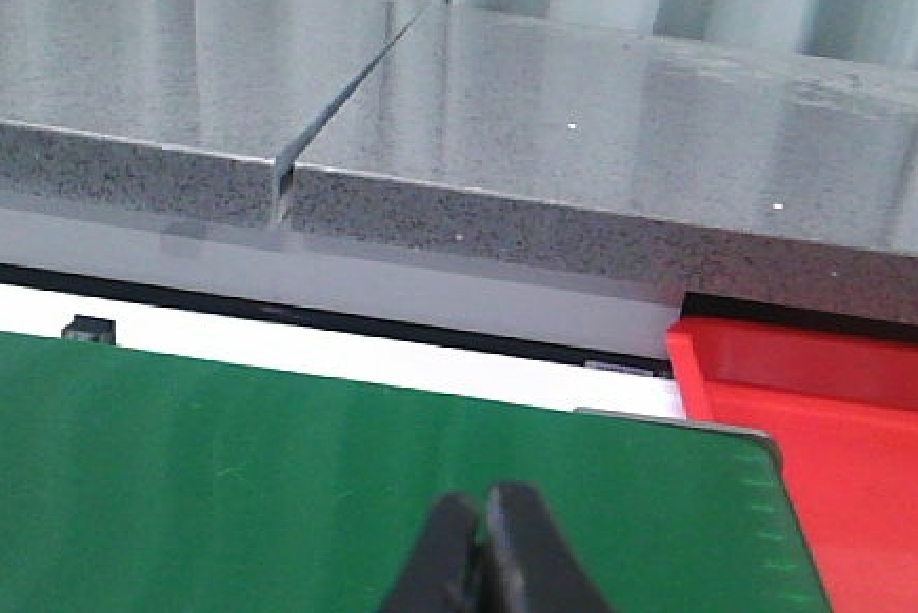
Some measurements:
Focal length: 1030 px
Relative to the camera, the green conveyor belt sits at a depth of 0.307 m.
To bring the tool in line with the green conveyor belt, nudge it left.
